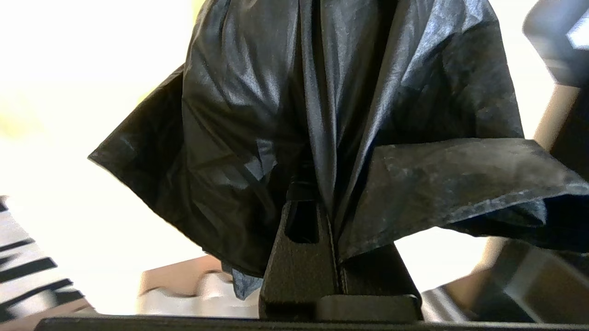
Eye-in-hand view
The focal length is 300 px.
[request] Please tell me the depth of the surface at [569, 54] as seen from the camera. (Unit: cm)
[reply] about 26.5 centimetres
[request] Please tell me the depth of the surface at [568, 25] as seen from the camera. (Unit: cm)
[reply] about 24.7 centimetres
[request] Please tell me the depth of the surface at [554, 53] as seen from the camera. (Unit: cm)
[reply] about 26.6 centimetres
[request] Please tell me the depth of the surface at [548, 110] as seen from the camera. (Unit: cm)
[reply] about 31.6 centimetres
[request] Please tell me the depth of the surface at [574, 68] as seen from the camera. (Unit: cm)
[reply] about 27.6 centimetres
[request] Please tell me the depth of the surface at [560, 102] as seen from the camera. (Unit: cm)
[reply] about 31.0 centimetres
